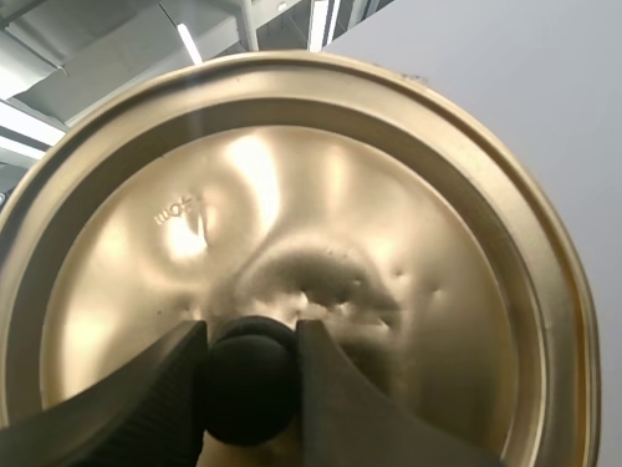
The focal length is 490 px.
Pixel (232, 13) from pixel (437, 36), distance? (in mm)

1764 millimeters

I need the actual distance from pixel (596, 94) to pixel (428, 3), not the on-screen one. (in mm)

185 millimeters

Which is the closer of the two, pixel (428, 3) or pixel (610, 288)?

Pixel (610, 288)

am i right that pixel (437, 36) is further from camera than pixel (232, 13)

No

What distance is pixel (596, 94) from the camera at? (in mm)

453 millimeters

